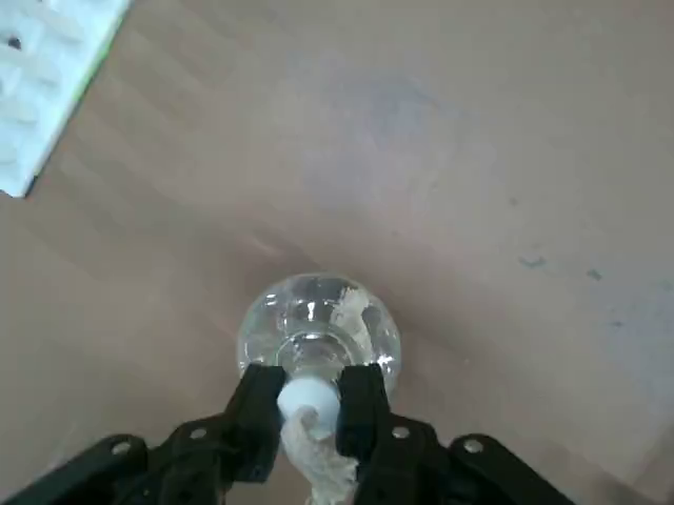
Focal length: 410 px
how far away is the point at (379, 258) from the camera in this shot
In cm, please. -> 24.1cm
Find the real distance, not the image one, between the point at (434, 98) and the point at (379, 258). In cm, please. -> 9.6cm
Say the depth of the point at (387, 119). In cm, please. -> 23.3cm
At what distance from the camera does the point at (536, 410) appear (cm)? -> 24.2cm
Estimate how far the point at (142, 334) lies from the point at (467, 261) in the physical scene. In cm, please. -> 20.7cm
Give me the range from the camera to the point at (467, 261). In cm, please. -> 23.7cm
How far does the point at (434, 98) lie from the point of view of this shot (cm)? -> 22.9cm
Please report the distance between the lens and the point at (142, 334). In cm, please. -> 25.9cm
